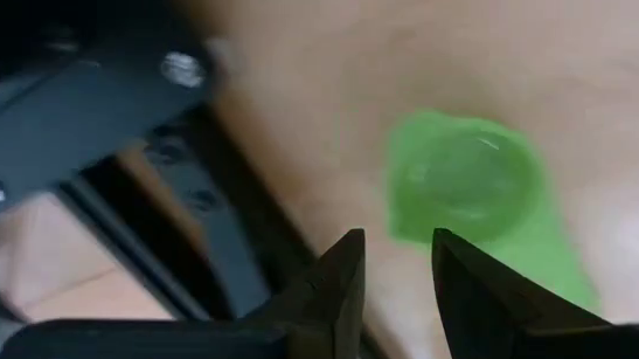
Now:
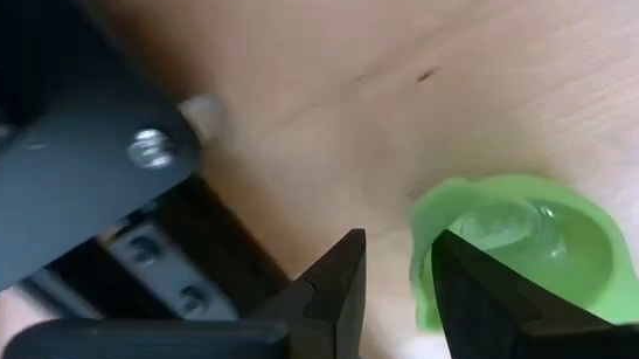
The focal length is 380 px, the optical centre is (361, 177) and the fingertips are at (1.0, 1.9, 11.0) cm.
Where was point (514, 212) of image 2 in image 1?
[468, 145]
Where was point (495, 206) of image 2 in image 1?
[456, 138]
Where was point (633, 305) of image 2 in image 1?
[553, 239]
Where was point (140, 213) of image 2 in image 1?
[166, 128]
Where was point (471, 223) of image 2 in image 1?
[436, 152]
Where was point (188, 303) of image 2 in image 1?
[199, 204]
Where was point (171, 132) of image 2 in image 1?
[196, 57]
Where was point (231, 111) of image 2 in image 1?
[244, 53]
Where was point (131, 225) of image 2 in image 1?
[159, 137]
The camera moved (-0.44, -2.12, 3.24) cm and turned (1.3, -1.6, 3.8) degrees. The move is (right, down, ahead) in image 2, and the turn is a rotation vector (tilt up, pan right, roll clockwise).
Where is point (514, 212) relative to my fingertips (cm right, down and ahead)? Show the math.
Same point in image 1: (468, 145)
Lens distortion: small
With the camera's turn undone = (468, 145) rotated by (-1.3, 1.6, -3.8) degrees = (477, 146)
Shift in y = 146 - 212 = -66 px
Pixels from centre = 146 - 177 = -31 px
Depth = (focal length · move down - pixels from centre · move ahead) / shift = (380 · (-2.12) - (-31) · 3.24) / (-66) = (-805.6 - (-100.44)) / (-66) = -705.16 / (-66) = 10.7 cm
Right of the camera = (x - centre x) · depth / focal length = (514 - 361) · 10.7 / 380 = 4.3 cm
Down from the camera = (y - centre y) · depth / focal length = (212 - 177) · 10.7 / 380 = 1.0 cm
Offset = (right, down, depth) - fingertips = (4.3, 1.0, 10.7) - (1.0, 1.9, 11.0) = (3.3, -0.9, -0.3) cm
Between the fingers? maybe
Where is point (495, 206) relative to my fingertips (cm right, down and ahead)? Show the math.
Same point in image 1: (456, 138)
Lens distortion: small
With the camera's turn undone = (456, 138) rotated by (-1.3, 1.6, -3.8) degrees = (465, 140)
Shift in y = 140 - 206 = -66 px
Pixels from centre = 140 - 177 = -37 px
Depth = (focal length · move down - pixels from centre · move ahead) / shift = (380 · (-2.12) - (-37) · 3.24) / (-66) = (-805.6 - (-119.88)) / (-66) = -685.72 / (-66) = 10.4 cm
Right of the camera = (x - centre x) · depth / focal length = (495 - 361) · 10.4 / 380 = 3.7 cm
Down from the camera = (y - centre y) · depth / focal length = (206 - 177) · 10.4 / 380 = 0.8 cm
Offset = (right, down, depth) - fingertips = (3.7, 0.8, 10.4) - (1.0, 1.9, 11.0) = (2.7, -1.1, -0.6) cm
Between the fingers? maybe
